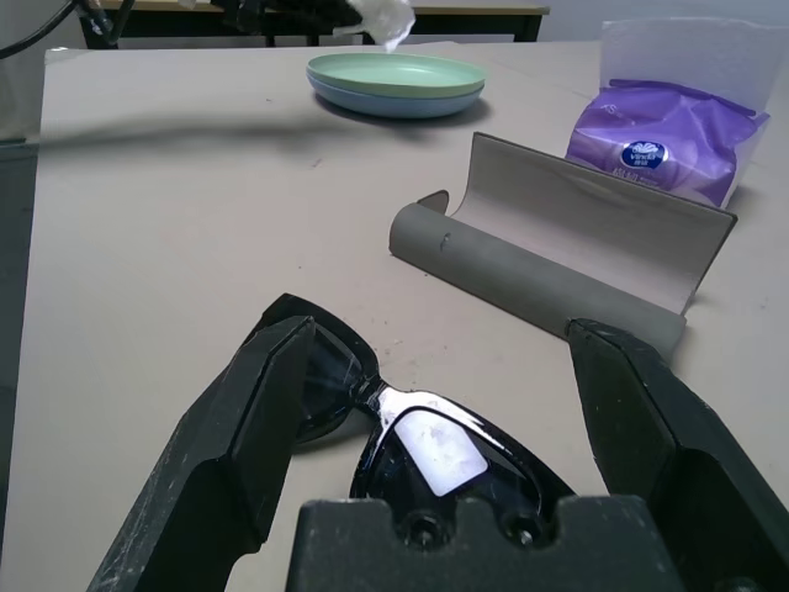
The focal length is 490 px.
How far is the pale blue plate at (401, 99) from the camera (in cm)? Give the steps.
Real span ~ 14.9 cm
Endpoints: (318, 93), (469, 105)
Span in the image = sqrt((469 - 318)**2 + (105 - 93)**2) = 151 px
Depth = focal length * real span / span in the image = 490 * 14.9 / 151 = 48.4 cm
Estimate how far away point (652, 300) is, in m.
0.26
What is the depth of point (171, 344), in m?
0.20
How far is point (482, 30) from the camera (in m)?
1.35
